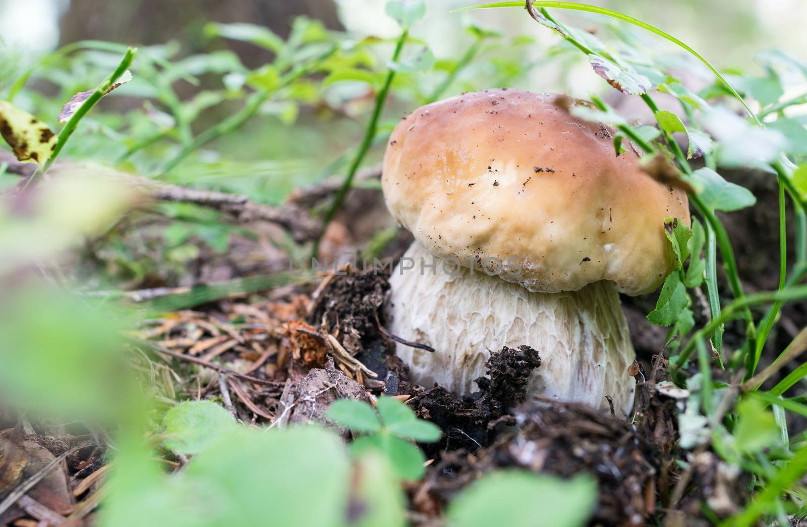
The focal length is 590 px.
Lengthwise, the green foliage at 387,432 comes in at around 2.5 centimetres.
